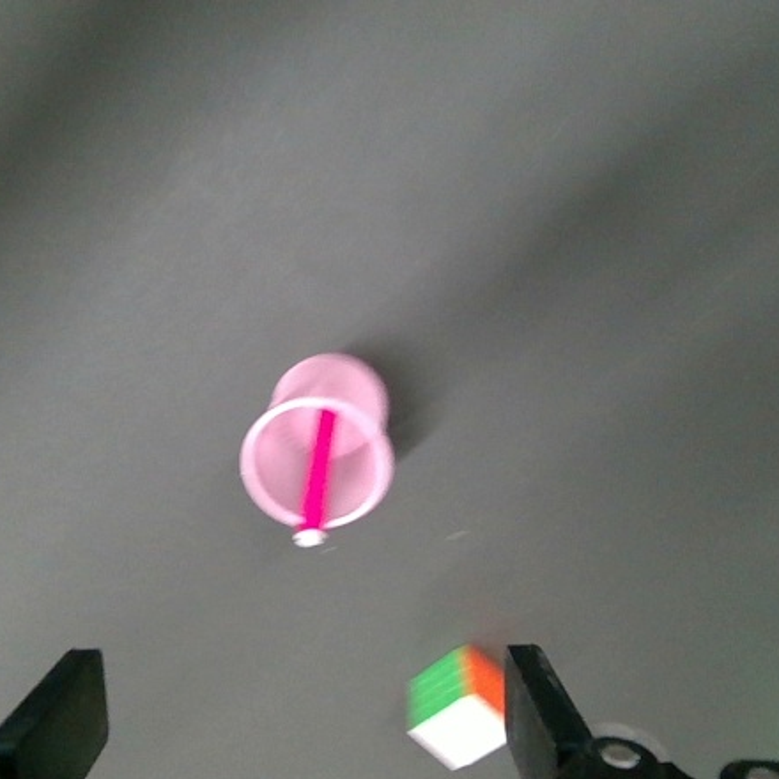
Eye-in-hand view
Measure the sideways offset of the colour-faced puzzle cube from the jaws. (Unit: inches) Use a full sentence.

Seen from the wrist camera, the colour-faced puzzle cube is offset from the fingertips by 3.8 in to the right.

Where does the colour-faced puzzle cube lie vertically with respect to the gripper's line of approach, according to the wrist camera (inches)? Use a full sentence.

In the wrist camera image, the vertical offset of the colour-faced puzzle cube from the gripper's pointing line is 8.2 in down.

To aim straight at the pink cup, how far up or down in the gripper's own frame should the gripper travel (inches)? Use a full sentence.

To bring the jaws onto the pink cup vertically in the wrist view, the gripper should travel 0.4 in up.

